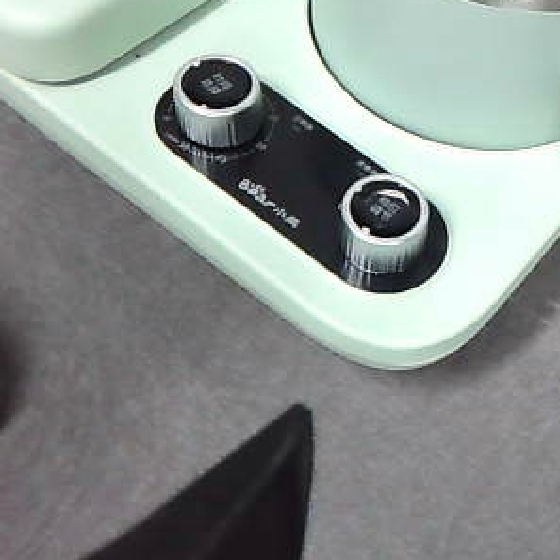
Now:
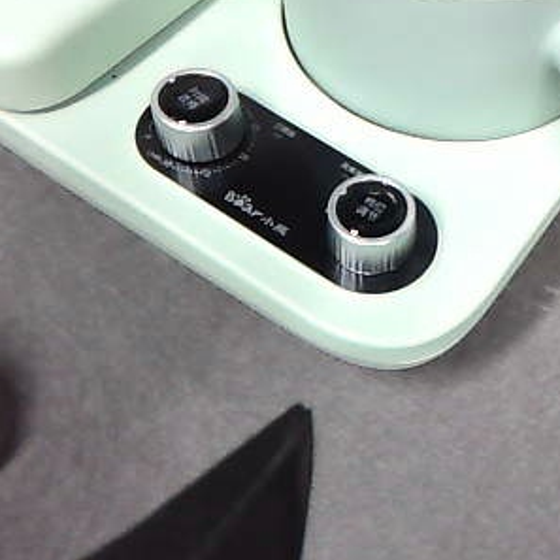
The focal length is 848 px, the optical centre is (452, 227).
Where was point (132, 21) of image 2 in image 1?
[161, 2]
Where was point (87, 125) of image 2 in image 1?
[106, 101]
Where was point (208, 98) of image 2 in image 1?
[231, 85]
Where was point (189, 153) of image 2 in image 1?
[207, 138]
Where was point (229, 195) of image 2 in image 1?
[243, 183]
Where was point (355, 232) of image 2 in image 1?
[366, 231]
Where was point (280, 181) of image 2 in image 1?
[295, 174]
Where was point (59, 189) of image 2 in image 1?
[71, 163]
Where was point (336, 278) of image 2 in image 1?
[344, 274]
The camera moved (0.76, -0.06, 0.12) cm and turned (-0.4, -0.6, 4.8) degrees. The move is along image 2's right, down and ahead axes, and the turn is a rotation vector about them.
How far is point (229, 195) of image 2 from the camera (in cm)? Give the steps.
Same point in image 1: (243, 183)
Lens distortion: small
With the camera's turn undone = (243, 183) rotated by (0.4, 0.6, -4.8) degrees = (249, 194)
Disparity in x = 249 − 229 = 20 px
Pixels from centre = 249 − 452 = -203 px
Depth = (focal length × move right − pixels from centre × move ahead) ÷ disparity = (848 × 0.76 − (-203) × 0.12) ÷ 20 = (644.48 − (-24.36)) ÷ 20 = 668.84 ÷ 20 = 33.4 cm
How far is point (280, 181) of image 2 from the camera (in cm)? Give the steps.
Same point in image 1: (295, 174)
Lens distortion: small
With the camera's turn undone = (295, 174) rotated by (0.4, 0.6, -4.8) degrees = (300, 181)
Disparity in x = 300 − 280 = 20 px
Pixels from centre = 300 − 452 = -152 px
Depth = (focal length × move right − pixels from centre × move ahead) ÷ disparity = (848 × 0.76 − (-152) × 0.12) ÷ 20 = (644.48 − (-18.24)) ÷ 20 = 662.72 ÷ 20 = 33.1 cm
